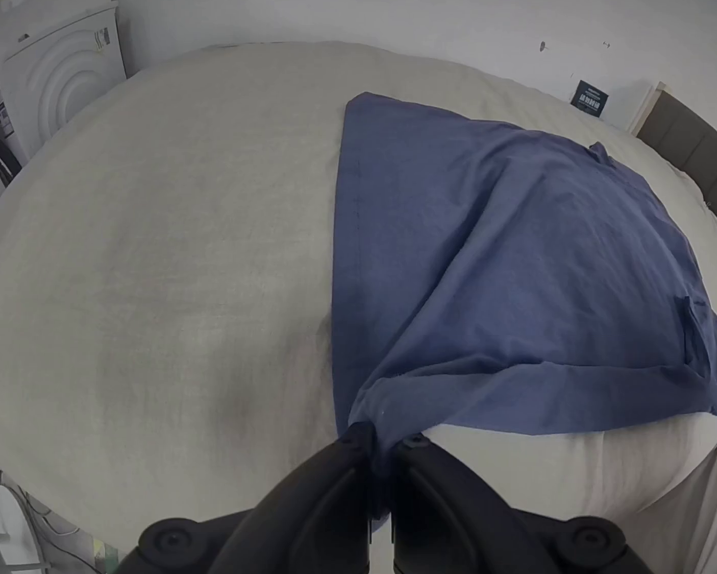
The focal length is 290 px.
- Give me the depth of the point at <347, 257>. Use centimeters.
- roughly 21.2 cm
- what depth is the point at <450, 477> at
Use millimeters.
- roughly 65 mm
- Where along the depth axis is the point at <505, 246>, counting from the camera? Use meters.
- roughly 0.227 m
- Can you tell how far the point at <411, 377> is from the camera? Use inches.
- roughly 6.3 in
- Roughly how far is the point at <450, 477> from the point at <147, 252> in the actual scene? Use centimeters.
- roughly 26.1 cm
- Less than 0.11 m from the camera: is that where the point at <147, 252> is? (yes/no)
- no
